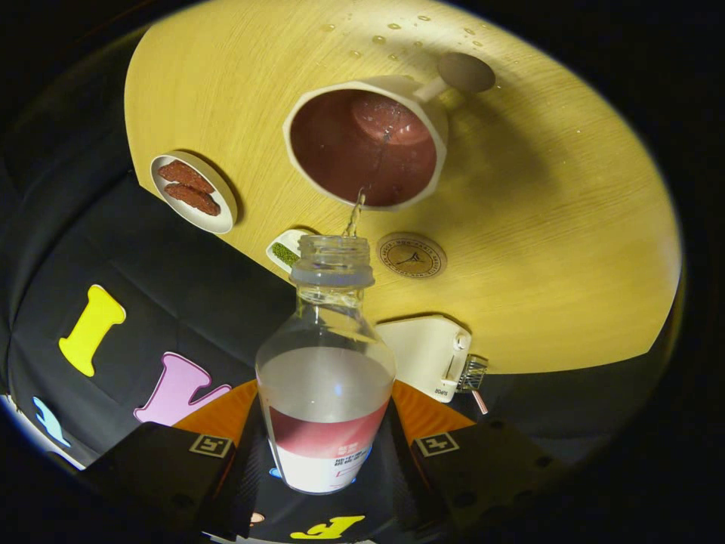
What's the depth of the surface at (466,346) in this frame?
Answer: It's about 15.7 inches away.
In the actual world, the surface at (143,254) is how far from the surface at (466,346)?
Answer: Looks like 32.2 inches.
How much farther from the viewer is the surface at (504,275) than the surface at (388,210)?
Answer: The surface at (504,275) is 6.1 inches farther back.
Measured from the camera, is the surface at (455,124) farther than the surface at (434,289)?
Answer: No.
